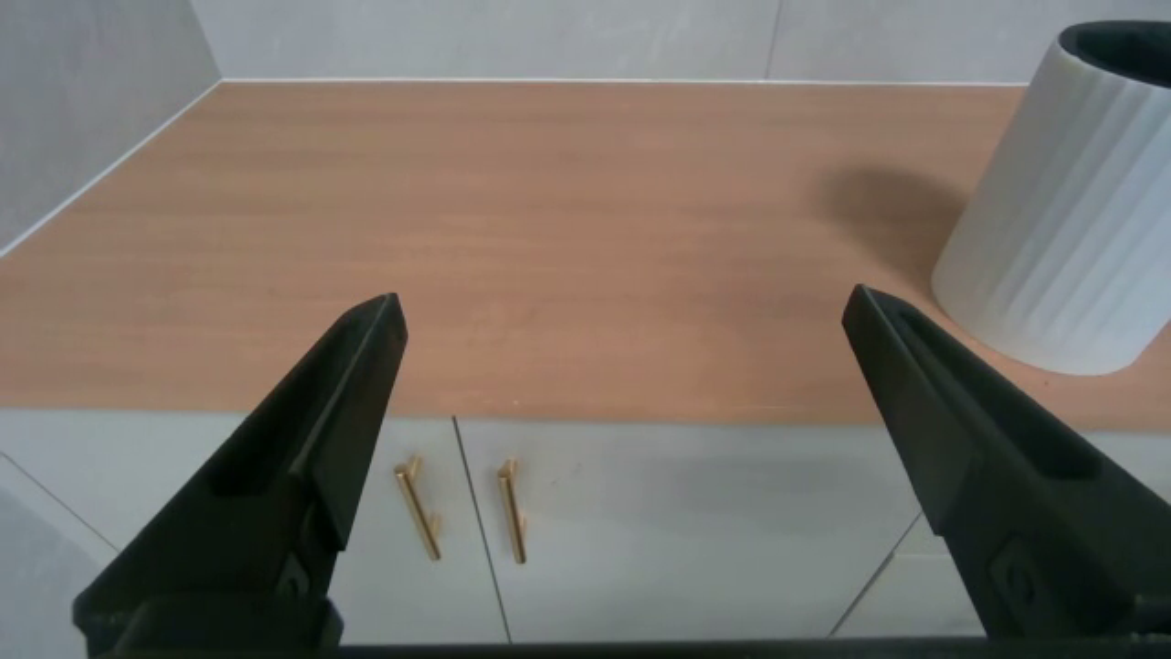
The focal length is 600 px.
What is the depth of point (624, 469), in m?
0.44
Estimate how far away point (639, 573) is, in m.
0.60
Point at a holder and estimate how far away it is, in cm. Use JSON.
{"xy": [1080, 202], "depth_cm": 33.9}
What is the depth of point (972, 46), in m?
0.75
